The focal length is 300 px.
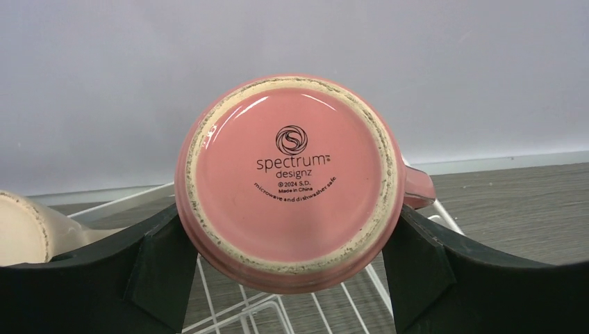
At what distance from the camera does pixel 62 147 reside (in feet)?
0.944

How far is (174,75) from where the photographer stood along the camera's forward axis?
0.786 ft

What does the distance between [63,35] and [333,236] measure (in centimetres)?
22.7

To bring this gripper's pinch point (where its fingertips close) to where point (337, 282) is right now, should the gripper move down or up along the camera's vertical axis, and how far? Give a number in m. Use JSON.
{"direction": "down", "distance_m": 0.020}

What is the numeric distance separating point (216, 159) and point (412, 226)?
7.2cm

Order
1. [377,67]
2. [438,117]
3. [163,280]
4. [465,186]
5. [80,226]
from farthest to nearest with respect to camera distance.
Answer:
[465,186], [438,117], [377,67], [80,226], [163,280]

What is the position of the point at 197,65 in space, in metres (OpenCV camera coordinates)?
(-0.076, -0.080, 0.235)

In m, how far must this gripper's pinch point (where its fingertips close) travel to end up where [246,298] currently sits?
0.155

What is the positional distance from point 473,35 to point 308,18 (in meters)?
0.142

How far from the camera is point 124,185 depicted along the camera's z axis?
13.73 inches

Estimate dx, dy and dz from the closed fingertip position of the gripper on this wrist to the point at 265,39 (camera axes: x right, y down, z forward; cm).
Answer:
(-1.8, -11.5, 7.5)

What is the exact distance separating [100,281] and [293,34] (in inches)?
8.11

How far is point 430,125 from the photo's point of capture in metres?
0.340

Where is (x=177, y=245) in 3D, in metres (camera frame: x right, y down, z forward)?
(-0.044, 0.029, 0.112)

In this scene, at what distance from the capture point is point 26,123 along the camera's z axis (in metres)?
0.257

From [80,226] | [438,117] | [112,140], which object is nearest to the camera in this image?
[80,226]

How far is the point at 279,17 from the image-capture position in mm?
213

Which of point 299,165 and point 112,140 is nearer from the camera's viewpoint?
point 299,165

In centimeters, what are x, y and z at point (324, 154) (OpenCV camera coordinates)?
(1.1, -0.5, 11.1)

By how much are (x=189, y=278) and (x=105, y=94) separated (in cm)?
19.6

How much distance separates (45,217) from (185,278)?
0.063 m

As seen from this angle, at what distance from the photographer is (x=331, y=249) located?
0.098m

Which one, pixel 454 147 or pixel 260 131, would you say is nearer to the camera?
pixel 260 131

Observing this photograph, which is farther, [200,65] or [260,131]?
[200,65]

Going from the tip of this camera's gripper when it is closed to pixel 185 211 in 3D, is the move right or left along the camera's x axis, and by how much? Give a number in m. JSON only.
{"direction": "left", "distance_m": 0.034}

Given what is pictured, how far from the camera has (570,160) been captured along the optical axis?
1.349 ft

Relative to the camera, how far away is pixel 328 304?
0.269 metres
